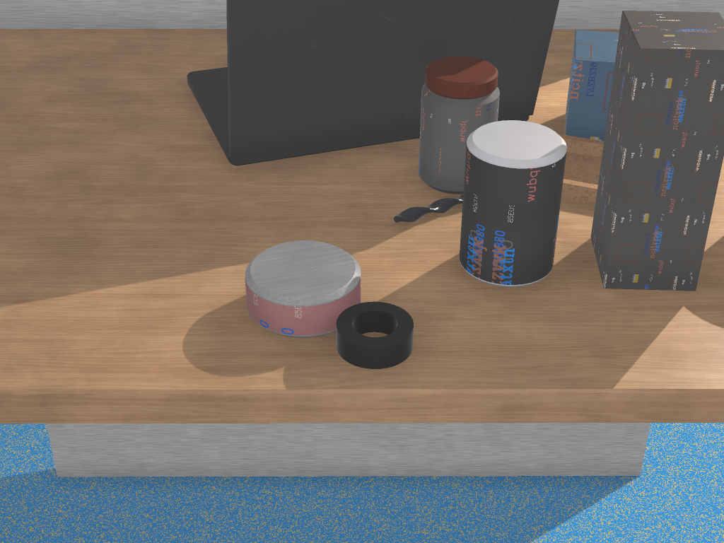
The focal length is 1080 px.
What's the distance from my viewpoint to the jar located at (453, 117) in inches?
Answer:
35.8
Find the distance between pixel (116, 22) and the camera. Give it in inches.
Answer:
51.3
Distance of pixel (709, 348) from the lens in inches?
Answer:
30.3
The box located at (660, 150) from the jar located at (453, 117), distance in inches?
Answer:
8.0
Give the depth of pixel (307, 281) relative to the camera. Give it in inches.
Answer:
30.6
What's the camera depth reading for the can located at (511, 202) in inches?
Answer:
31.0
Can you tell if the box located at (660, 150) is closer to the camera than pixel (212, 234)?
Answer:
yes
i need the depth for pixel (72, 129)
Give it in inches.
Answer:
41.9
